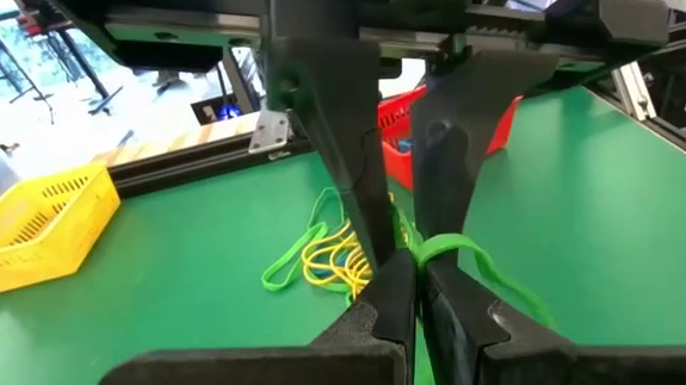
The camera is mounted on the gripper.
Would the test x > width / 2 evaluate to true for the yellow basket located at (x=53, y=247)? No.
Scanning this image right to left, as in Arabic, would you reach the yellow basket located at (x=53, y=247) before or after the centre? After.
